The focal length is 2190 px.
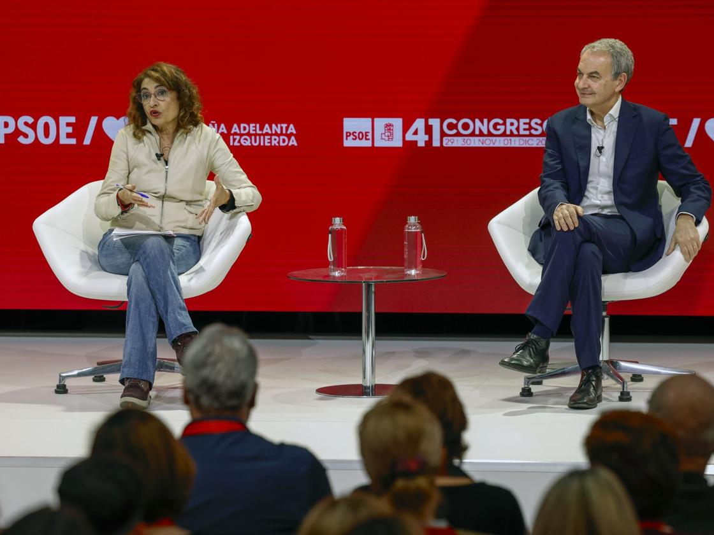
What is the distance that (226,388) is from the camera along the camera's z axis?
4079 millimetres

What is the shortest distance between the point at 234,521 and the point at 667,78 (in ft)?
25.3

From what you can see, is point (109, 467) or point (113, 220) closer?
point (109, 467)

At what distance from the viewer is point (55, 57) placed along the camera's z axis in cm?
1155

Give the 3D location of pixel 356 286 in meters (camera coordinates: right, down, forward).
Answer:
(-0.01, 0.10, 11.54)

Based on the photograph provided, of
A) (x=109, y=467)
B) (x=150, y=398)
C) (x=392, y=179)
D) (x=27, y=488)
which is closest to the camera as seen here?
(x=109, y=467)

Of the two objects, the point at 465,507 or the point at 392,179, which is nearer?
the point at 465,507

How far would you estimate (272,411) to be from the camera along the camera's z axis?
8274mm

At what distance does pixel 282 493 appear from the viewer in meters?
3.80

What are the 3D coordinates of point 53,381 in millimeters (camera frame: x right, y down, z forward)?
(-1315, 493, 9480)

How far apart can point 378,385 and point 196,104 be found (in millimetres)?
1430

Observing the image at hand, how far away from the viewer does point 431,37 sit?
37.0ft

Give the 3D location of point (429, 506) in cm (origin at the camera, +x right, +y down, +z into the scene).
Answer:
(11, 35, 316)

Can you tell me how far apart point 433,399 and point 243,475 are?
0.47 m

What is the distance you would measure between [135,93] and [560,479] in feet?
21.7

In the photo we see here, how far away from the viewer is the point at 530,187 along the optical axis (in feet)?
37.3

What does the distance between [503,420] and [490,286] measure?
3707mm

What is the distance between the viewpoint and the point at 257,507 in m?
3.76

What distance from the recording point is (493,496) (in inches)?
148

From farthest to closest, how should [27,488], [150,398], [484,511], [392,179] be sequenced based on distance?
1. [392,179]
2. [150,398]
3. [27,488]
4. [484,511]

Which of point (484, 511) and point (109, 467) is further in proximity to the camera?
point (484, 511)

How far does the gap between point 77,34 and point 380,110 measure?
1647mm

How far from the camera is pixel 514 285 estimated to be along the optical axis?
11568 mm
